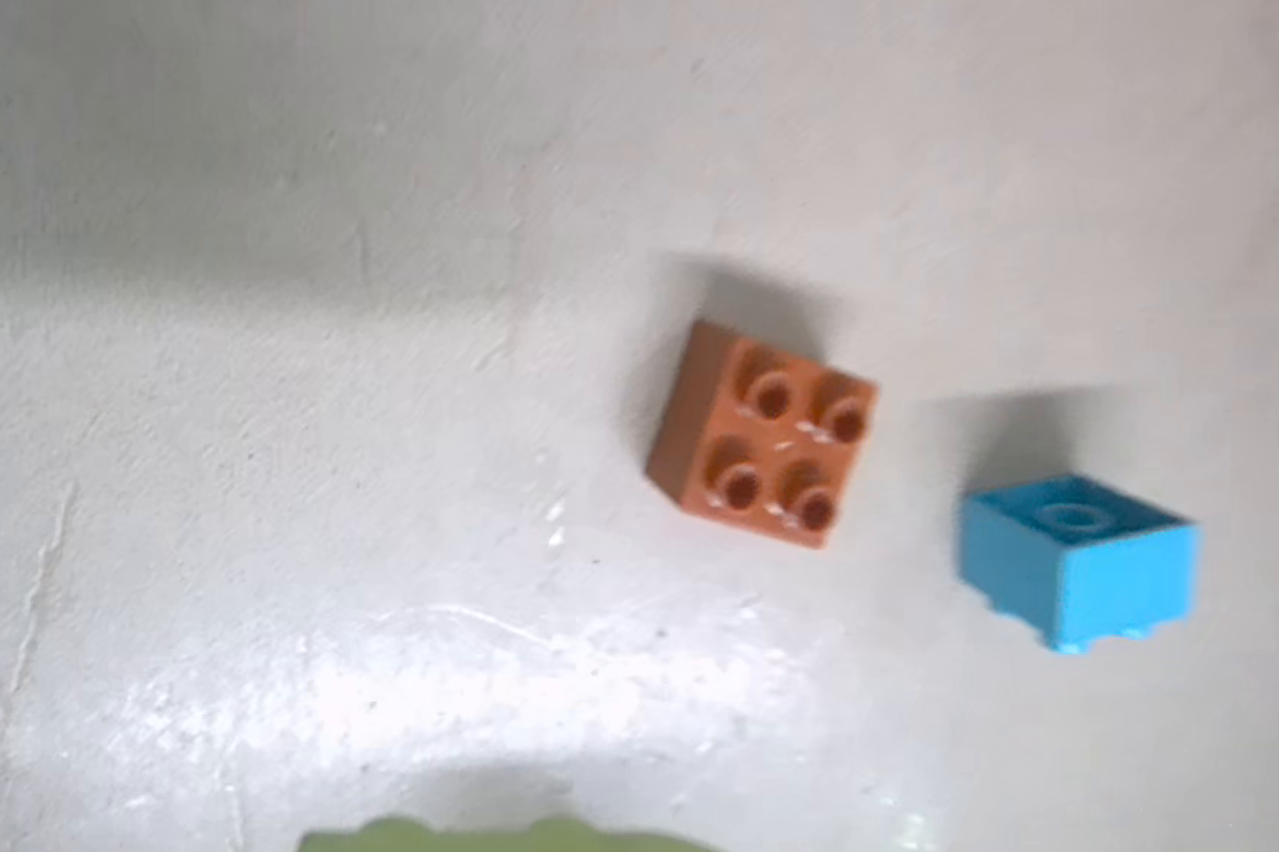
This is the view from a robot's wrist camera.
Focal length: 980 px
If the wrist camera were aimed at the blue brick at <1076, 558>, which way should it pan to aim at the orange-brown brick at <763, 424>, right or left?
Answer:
left
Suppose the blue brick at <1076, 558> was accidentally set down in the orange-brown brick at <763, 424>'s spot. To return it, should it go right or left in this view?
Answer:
right
